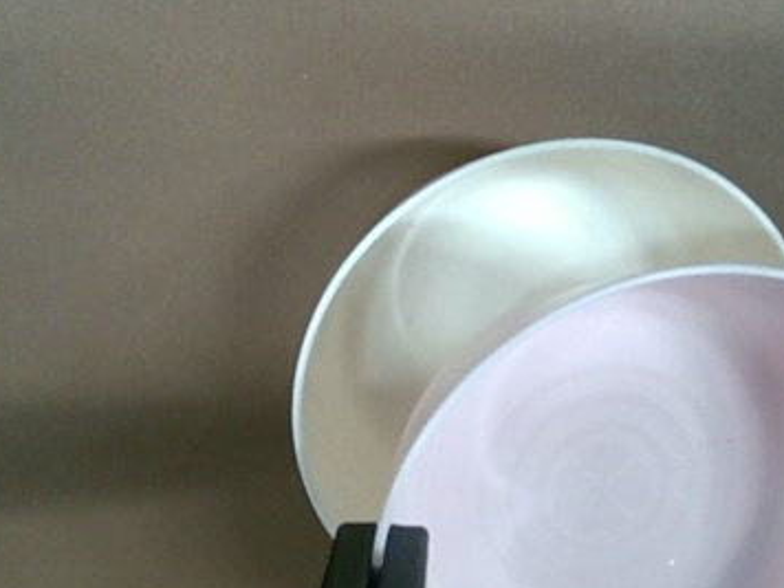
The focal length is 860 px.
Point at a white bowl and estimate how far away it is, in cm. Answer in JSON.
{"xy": [472, 280], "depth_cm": 21.0}
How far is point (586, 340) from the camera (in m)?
0.192
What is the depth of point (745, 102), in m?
0.214
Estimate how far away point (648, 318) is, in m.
0.190
